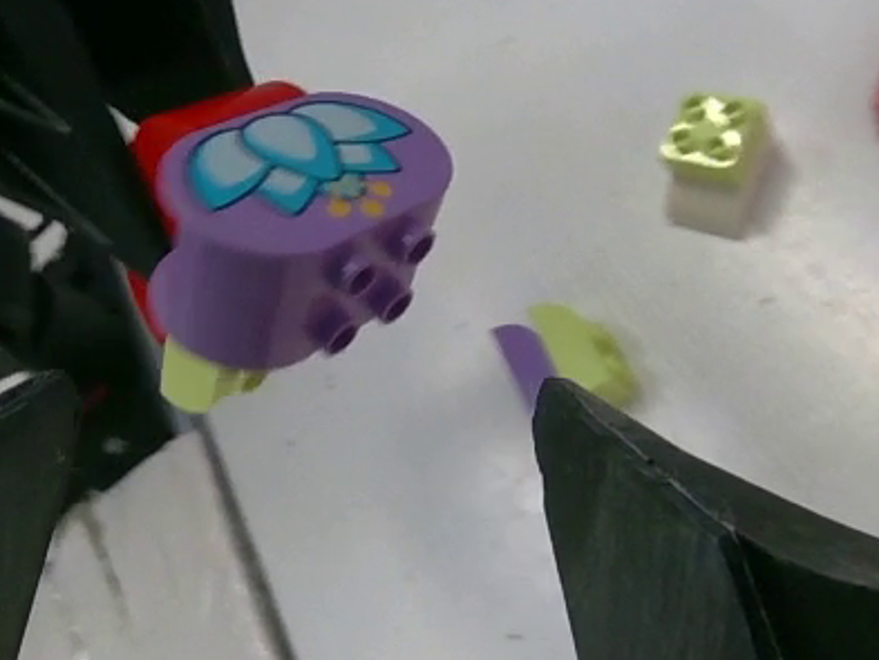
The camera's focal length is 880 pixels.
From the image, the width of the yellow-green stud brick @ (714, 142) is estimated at 3.6 cm.
